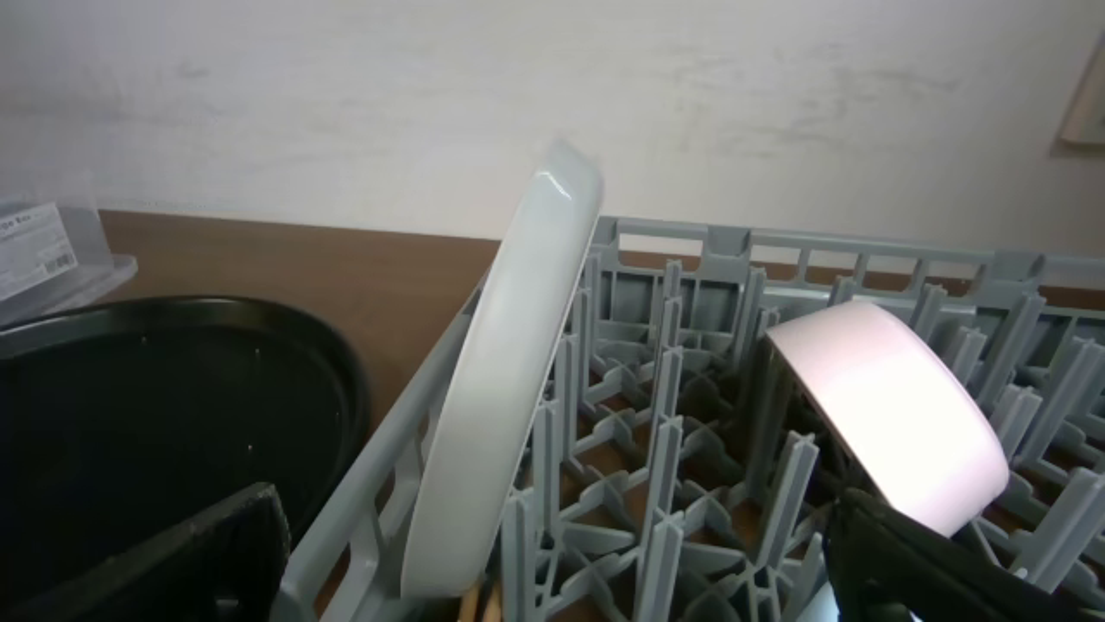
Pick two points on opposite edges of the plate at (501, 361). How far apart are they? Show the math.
Real size ~ 2.3 cm
Edges: (458, 360), (543, 388)
Size in pixels = sqrt((543 - 458)**2 + (388 - 360)**2) = 89 px
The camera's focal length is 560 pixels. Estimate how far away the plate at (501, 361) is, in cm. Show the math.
Distance = focal length * real size / size in pixels = 560 * 2.3 / 89 = 14.5 cm
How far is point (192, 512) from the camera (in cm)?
30.7
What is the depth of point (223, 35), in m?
0.601
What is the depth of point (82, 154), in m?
0.701
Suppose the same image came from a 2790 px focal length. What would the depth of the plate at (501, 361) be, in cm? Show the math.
Distance = focal length * real size / size in pixels = 2790 * 2.3 / 89 = 72.1 cm
